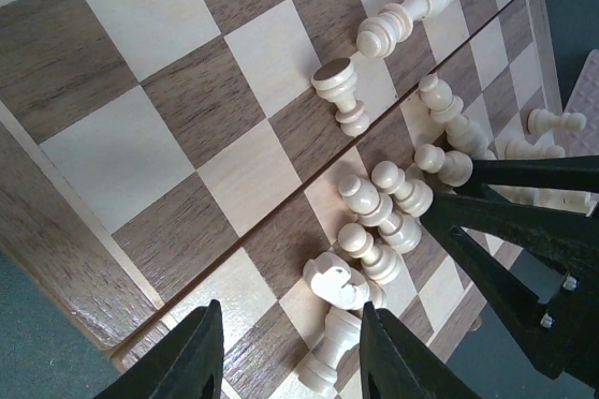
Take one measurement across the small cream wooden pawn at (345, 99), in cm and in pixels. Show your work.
Real span ≈ 2.8 cm
Edges: (327, 63), (362, 132)
Span in the image = √((362 - 327)² + (132 - 63)²) = 77 px
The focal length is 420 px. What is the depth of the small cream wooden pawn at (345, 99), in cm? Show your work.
Depth = focal length × real span / span in the image = 420 × 2.8 / 77 = 15.3 cm
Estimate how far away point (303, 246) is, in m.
0.158
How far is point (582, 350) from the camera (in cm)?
14.2
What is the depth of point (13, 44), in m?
0.099
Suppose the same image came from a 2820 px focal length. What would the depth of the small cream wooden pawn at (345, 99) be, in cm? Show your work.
Depth = focal length × real span / span in the image = 2820 × 2.8 / 77 = 102.5 cm
